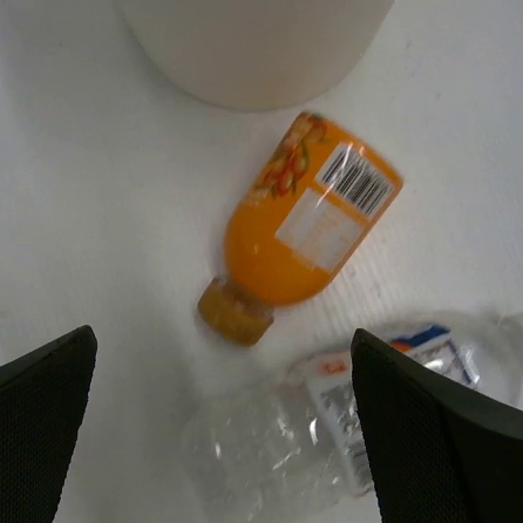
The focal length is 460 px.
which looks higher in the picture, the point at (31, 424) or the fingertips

the fingertips

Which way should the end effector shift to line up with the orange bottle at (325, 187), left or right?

right

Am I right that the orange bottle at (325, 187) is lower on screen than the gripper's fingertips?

no

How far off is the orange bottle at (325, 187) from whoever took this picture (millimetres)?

204

